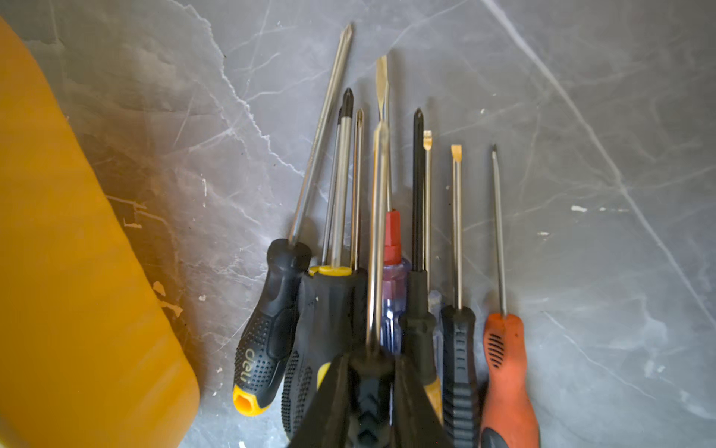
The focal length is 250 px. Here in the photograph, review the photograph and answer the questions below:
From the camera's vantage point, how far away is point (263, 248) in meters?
0.141

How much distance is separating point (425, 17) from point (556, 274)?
4.92 inches

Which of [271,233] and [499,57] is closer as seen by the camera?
[499,57]

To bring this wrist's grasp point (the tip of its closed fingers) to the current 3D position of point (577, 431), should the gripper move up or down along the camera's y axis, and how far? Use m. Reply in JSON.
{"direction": "down", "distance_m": 0.046}

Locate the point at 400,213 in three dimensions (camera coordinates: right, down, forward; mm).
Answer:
(19, -5, 125)

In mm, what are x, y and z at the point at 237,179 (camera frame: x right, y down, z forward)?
(-68, -23, 137)

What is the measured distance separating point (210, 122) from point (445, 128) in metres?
0.122

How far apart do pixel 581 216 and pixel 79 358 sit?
0.699 feet

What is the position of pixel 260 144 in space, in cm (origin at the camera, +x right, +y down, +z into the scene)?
(-5.3, -4.0, 13.3)

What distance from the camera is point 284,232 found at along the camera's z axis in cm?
13.7

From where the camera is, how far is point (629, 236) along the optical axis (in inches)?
4.35

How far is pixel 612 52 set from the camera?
103mm

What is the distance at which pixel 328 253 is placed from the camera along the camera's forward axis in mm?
134

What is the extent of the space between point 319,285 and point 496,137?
10.0cm

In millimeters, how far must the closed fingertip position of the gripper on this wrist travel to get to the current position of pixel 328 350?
17

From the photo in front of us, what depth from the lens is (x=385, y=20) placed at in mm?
115

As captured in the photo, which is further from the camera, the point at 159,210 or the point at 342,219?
the point at 159,210

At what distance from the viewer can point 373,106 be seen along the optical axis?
0.121 meters

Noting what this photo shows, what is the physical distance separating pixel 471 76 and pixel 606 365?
0.141 m

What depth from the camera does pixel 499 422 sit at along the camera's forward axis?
112 mm

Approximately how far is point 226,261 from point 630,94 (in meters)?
0.206

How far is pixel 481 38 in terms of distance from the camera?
11.0 centimetres

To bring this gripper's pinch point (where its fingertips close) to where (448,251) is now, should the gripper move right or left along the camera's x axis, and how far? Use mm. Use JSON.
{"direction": "right", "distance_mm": 42}

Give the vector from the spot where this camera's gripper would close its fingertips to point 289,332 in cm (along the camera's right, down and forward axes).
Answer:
(-3.7, 0.0, 3.2)

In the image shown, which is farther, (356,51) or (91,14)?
(91,14)
